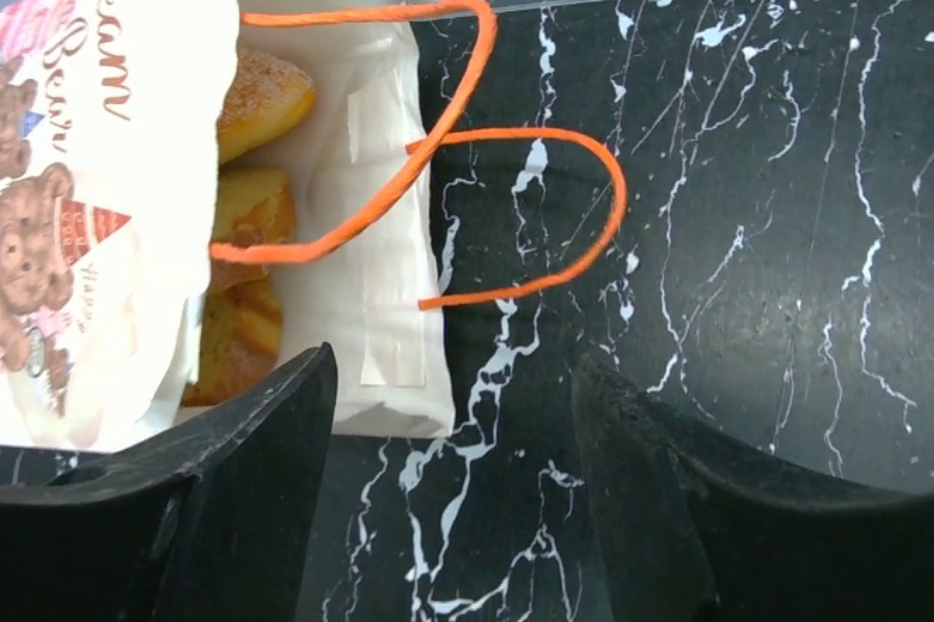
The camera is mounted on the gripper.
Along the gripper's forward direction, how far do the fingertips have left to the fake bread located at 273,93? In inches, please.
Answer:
7.5in
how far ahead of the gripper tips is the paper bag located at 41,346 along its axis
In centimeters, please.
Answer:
5.1cm
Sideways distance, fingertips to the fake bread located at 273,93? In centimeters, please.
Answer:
left: 9.3cm
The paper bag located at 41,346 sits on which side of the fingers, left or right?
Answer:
left
